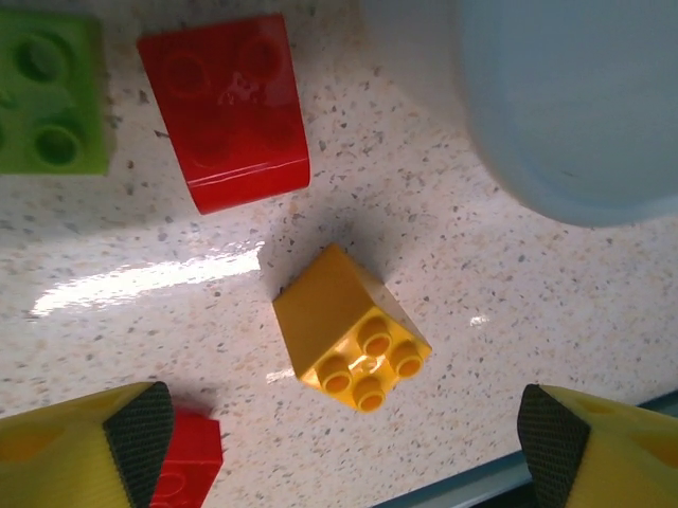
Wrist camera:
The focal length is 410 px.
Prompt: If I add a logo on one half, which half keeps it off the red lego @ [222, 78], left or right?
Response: Right

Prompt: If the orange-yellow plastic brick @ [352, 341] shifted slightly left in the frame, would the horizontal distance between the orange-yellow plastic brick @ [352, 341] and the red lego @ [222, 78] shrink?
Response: Yes

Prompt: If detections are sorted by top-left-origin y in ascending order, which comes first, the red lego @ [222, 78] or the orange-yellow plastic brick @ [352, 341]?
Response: The red lego

